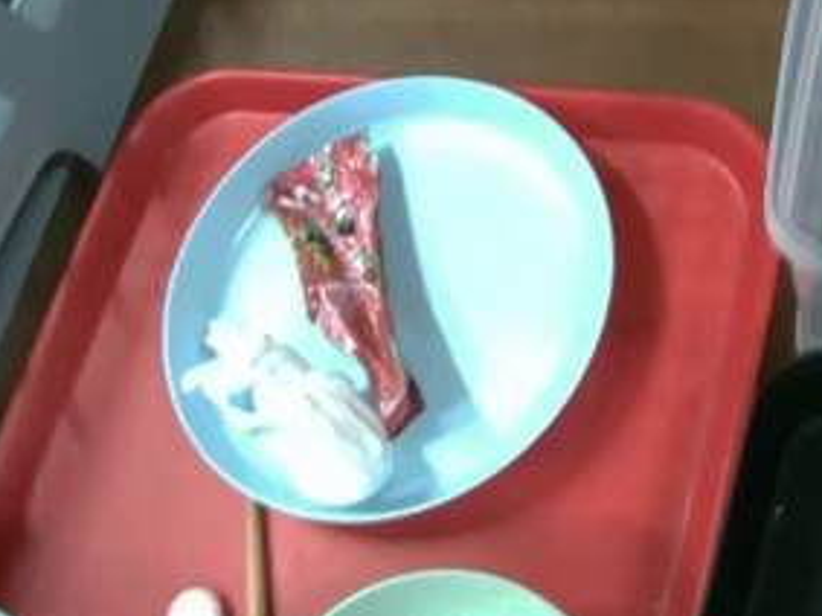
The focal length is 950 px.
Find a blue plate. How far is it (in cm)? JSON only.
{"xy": [495, 207], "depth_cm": 37.4}
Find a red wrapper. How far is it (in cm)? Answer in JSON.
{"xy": [326, 193], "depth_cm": 39.2}
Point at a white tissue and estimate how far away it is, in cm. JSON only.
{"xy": [315, 414], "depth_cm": 35.2}
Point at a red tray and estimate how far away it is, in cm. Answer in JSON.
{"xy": [100, 530], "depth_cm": 37.9}
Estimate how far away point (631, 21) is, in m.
0.398
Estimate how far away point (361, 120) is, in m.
0.394
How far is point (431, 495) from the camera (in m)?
0.340
